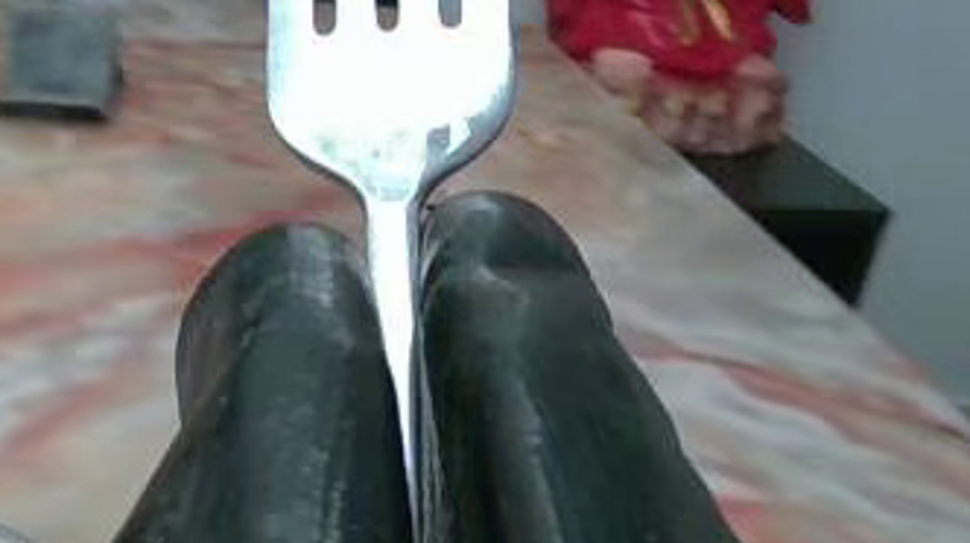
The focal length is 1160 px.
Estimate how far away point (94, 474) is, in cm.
33.8
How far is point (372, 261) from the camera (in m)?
0.098
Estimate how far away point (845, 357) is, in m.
0.457
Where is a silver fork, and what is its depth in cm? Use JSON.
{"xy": [387, 109], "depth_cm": 10.6}
